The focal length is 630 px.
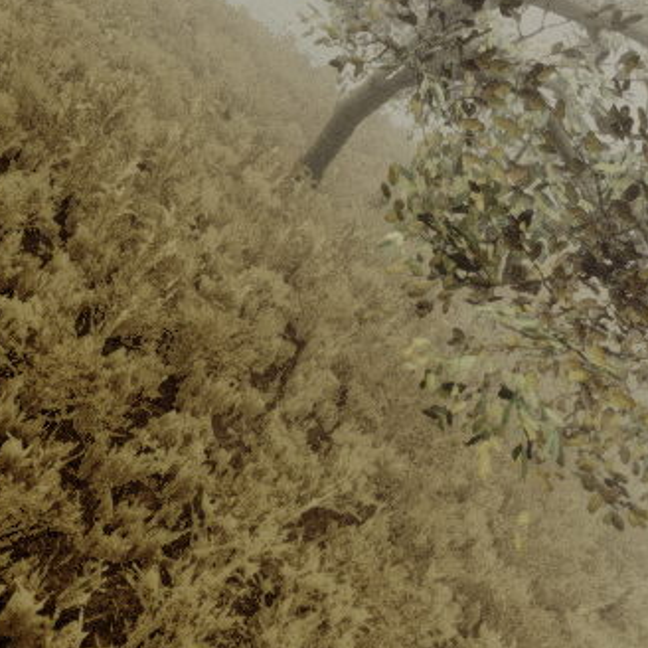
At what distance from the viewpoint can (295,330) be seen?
687 cm

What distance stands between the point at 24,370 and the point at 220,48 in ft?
27.6

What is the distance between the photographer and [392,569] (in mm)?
4343

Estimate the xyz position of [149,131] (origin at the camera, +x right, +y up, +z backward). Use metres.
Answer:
(-1.94, 2.13, -6.58)

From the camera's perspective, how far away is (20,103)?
5965 millimetres

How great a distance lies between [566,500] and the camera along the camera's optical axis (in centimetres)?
741

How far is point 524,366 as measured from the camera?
4.47m

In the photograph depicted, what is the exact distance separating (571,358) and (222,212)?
3.84 m

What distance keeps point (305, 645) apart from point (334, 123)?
659cm

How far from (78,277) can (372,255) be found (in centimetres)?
447

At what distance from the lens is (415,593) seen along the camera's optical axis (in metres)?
4.34

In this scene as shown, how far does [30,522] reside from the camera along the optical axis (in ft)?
11.3

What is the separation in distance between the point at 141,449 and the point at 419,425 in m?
2.83

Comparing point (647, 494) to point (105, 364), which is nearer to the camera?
point (105, 364)

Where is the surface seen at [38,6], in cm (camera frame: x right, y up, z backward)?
(-362, 401, -720)

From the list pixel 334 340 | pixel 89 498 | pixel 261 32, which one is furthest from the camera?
pixel 261 32

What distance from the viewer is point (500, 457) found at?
302 inches

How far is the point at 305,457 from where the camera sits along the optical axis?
520 centimetres

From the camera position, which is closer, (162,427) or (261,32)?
(162,427)

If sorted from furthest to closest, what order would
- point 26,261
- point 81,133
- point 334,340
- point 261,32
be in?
1. point 261,32
2. point 334,340
3. point 81,133
4. point 26,261

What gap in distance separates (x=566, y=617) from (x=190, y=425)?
3.75m

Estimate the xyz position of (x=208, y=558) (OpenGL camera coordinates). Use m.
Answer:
(-0.72, -1.37, -3.95)

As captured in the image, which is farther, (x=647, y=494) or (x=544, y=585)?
(x=544, y=585)
